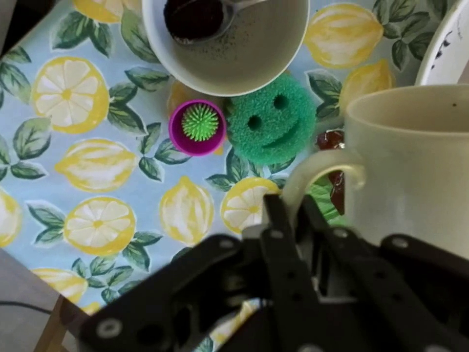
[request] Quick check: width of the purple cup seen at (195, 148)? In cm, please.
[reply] 5.9
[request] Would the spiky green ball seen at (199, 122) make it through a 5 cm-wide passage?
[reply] yes
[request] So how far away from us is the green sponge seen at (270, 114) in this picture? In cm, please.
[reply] 37.5
